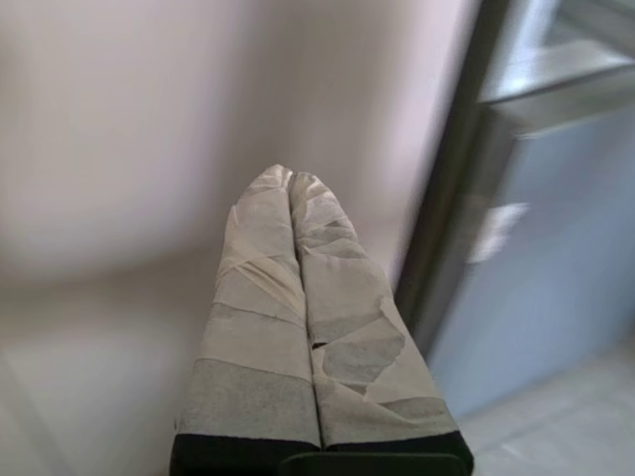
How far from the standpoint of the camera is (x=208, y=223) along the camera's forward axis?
0.554 m

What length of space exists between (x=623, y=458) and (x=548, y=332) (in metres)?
0.375

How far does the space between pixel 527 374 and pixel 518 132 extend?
0.785 metres

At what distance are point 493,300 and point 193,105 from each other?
0.560 metres

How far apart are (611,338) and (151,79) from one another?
1283 mm

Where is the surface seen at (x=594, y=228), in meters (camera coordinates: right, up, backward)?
(0.379, 0.015, -0.823)

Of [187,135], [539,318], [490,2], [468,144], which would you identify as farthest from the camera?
[539,318]

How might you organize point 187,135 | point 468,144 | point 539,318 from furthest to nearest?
1. point 539,318
2. point 468,144
3. point 187,135

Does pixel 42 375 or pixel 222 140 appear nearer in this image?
pixel 222 140

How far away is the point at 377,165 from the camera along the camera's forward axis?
0.630m

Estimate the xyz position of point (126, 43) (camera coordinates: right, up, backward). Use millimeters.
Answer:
(-137, 141, -377)

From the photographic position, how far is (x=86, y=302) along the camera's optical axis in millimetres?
544

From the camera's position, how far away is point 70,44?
0.357 metres

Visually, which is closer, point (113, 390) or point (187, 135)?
point (187, 135)

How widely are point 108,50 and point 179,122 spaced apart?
3.58 inches

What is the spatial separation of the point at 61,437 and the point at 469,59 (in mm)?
682

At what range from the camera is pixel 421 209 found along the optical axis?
75.9 cm

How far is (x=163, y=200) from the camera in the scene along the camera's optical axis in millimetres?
502

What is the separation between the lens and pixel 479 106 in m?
0.619

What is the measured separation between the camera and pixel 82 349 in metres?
0.593

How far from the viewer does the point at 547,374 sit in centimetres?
131.0

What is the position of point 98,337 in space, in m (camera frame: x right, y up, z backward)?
(-0.245, -0.111, -0.593)

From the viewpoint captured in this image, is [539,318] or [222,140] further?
[539,318]
